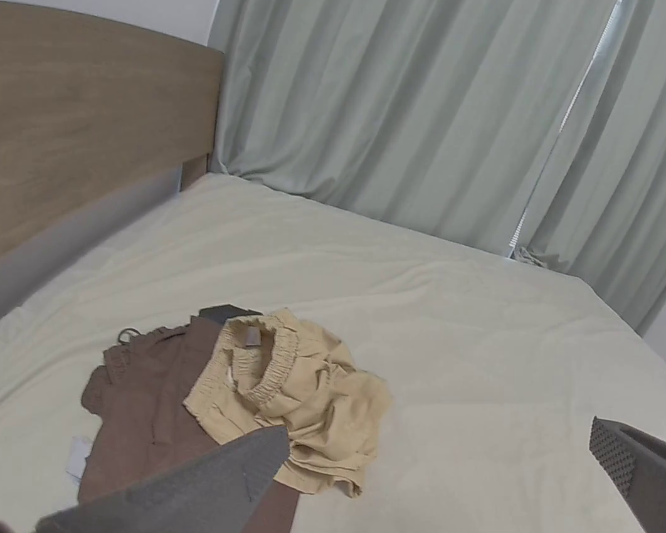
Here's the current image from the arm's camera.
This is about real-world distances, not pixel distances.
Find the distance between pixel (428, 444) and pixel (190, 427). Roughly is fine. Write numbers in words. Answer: thirty-five centimetres
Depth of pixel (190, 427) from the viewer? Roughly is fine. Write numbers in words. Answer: thirty-six centimetres
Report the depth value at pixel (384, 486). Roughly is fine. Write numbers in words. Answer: forty centimetres
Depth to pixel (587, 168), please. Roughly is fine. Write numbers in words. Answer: one hundred sixteen centimetres
